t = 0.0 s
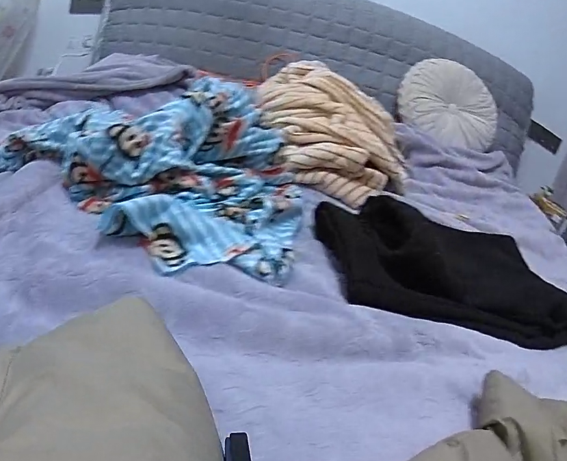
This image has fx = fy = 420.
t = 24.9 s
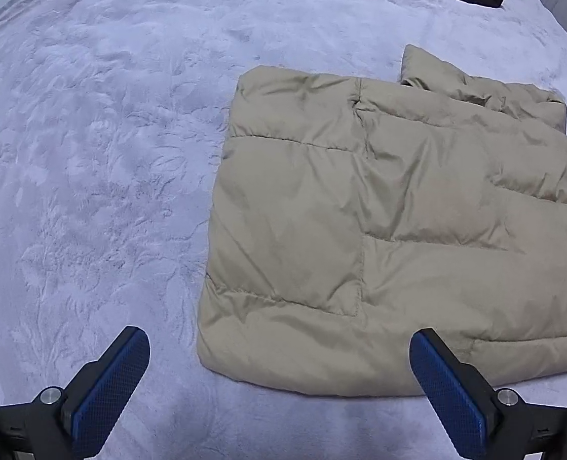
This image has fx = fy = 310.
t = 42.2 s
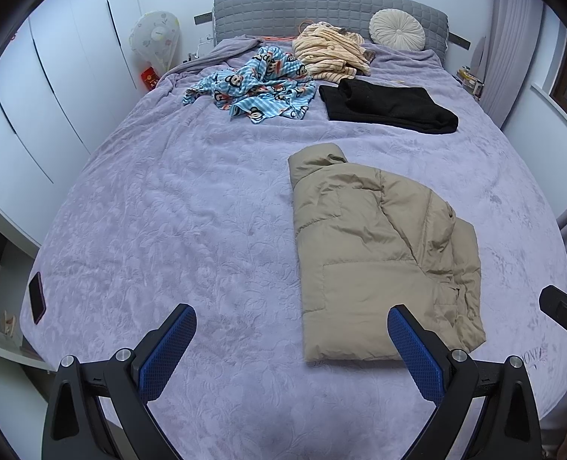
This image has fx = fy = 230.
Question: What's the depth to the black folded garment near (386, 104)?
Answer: 0.628 meters

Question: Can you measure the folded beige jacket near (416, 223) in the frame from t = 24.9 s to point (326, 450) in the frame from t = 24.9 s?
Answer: 0.173 meters

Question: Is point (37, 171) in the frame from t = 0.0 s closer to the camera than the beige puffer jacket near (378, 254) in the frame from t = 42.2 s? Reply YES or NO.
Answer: NO

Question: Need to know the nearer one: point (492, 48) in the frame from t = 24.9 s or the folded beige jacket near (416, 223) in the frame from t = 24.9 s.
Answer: the folded beige jacket near (416, 223) in the frame from t = 24.9 s

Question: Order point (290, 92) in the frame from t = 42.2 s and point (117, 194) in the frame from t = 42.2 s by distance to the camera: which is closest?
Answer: point (117, 194) in the frame from t = 42.2 s

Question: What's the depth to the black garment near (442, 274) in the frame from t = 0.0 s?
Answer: 0.537 meters

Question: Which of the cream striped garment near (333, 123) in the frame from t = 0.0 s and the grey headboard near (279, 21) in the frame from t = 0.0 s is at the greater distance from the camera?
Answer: the grey headboard

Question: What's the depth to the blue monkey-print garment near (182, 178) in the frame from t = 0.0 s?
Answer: 0.558 meters

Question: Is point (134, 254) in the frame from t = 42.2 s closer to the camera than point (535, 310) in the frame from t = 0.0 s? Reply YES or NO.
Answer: YES

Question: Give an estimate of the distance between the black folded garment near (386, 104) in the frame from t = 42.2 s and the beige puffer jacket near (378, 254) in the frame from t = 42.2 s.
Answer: 0.608 meters

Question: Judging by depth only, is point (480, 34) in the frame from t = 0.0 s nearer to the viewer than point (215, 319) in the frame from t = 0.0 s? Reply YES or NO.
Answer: NO

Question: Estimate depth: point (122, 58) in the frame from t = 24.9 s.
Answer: 0.328 meters

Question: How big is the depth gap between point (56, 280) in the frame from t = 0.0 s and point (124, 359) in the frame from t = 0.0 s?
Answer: 0.255 meters

